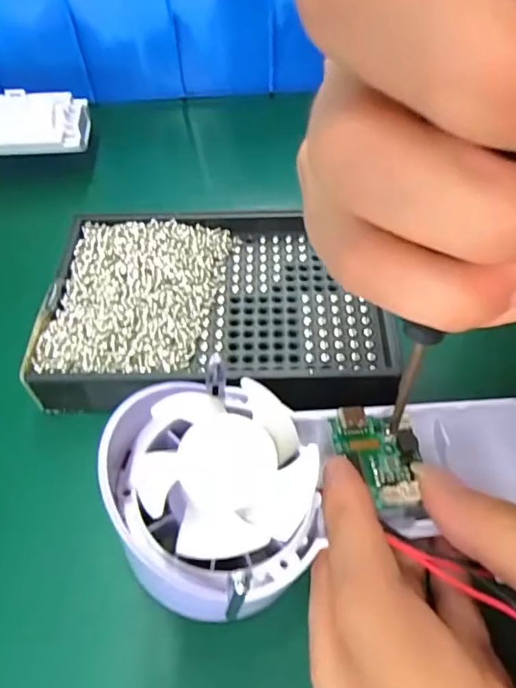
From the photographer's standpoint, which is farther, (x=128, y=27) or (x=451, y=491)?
(x=128, y=27)

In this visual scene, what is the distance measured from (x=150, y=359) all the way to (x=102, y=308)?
0.100 feet

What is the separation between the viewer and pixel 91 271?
22.0 cm

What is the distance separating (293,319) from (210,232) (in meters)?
0.06

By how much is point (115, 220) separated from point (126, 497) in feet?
0.44

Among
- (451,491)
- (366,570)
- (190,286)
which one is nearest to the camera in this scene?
(366,570)

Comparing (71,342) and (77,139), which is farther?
(77,139)

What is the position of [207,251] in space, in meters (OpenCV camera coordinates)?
(-0.022, -0.041, 0.233)

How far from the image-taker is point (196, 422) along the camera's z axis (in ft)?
0.48

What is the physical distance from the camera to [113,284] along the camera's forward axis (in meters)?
0.22

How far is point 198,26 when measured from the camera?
0.30 meters

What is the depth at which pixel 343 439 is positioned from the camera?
0.553ft

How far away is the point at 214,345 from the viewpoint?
209mm

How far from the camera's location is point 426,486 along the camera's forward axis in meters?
0.15

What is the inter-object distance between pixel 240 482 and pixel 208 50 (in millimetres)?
271

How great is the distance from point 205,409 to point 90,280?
96 millimetres

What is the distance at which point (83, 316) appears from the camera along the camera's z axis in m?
0.21

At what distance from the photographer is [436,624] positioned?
110mm

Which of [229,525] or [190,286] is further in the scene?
[190,286]

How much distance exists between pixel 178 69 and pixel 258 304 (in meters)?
0.18

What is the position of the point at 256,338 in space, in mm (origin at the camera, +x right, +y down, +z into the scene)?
(-1, -2, 210)

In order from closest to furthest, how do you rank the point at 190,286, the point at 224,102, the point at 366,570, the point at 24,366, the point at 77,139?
1. the point at 366,570
2. the point at 24,366
3. the point at 190,286
4. the point at 77,139
5. the point at 224,102

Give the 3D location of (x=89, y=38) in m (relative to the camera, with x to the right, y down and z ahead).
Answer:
(-0.095, -0.173, 0.298)
